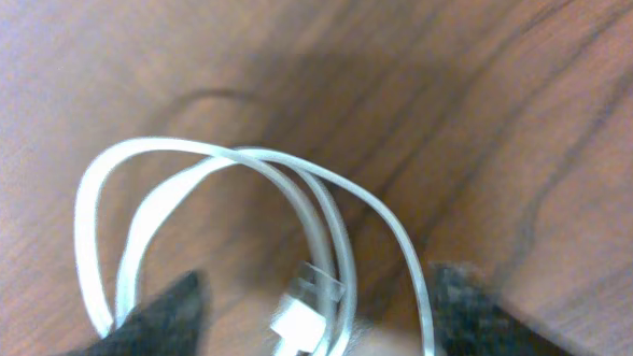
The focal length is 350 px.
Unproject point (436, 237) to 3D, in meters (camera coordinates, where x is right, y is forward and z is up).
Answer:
(0.037, 0.109, -0.018)

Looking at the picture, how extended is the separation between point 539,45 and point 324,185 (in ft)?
0.257

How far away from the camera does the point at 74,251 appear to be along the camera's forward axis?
0.490 ft

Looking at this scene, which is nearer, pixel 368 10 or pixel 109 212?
pixel 368 10

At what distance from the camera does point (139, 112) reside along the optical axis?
0.145 meters

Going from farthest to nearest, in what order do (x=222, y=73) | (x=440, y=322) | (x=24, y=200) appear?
(x=24, y=200) → (x=222, y=73) → (x=440, y=322)

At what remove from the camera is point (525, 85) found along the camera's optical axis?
105 millimetres

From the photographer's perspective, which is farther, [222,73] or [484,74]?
[222,73]

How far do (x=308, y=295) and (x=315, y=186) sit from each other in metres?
0.037

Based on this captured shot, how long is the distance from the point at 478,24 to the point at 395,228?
70 millimetres

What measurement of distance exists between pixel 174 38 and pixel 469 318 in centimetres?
14.3

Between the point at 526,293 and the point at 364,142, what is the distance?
0.065m

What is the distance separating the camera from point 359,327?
0.113 meters

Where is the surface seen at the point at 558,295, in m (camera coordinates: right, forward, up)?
(0.068, 0.099, -0.033)

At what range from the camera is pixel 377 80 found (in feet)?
0.386

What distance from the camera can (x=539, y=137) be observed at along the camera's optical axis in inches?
4.05

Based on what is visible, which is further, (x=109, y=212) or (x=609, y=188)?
(x=109, y=212)

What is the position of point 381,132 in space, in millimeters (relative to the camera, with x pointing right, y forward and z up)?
(21, 116, 15)

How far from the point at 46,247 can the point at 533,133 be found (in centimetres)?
19.7

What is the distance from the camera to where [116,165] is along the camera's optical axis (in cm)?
14.6

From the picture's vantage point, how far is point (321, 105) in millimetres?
122

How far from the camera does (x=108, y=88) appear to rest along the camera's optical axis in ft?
0.493

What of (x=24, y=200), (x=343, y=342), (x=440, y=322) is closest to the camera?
(x=440, y=322)
